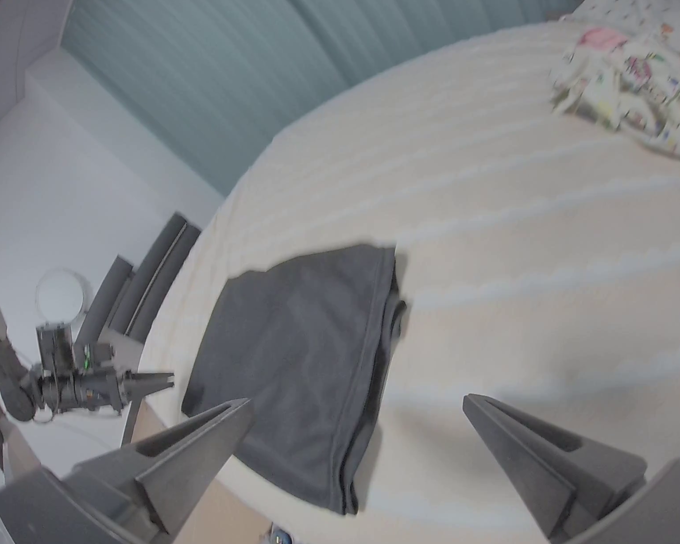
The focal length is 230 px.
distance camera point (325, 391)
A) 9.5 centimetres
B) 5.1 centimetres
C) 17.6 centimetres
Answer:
C
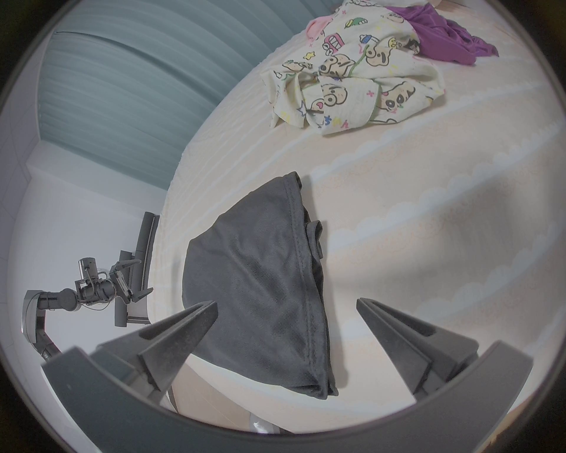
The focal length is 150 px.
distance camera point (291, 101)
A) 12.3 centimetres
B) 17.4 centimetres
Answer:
B
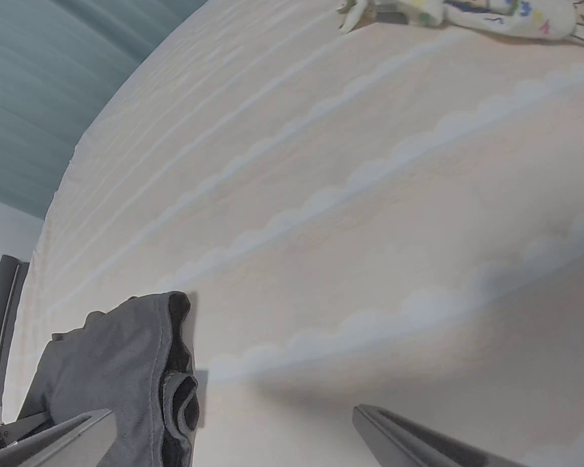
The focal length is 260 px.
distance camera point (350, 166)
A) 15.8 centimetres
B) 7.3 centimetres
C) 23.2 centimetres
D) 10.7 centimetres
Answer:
A
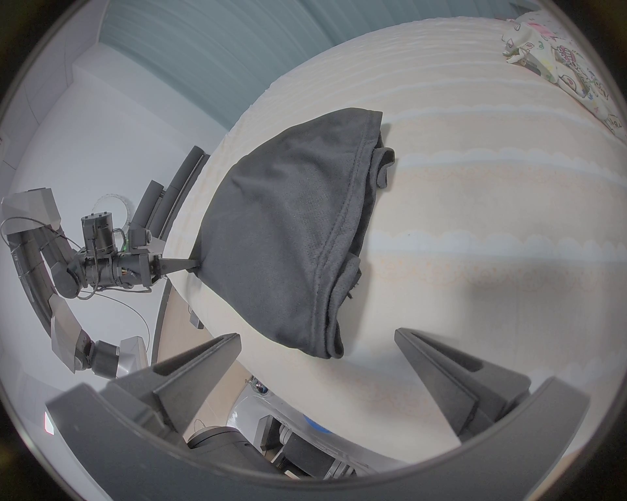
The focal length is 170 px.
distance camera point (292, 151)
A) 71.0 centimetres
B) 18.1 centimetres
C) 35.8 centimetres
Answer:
B
